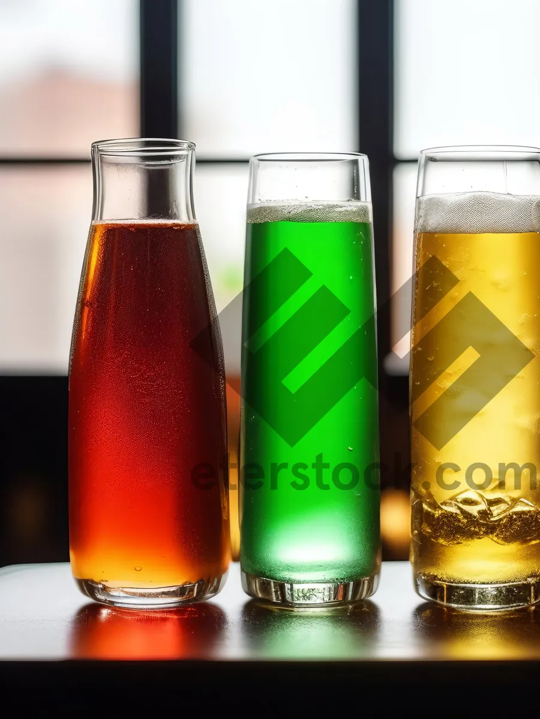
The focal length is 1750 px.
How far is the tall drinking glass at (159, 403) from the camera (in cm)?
73.0
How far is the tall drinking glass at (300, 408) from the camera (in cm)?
73.4
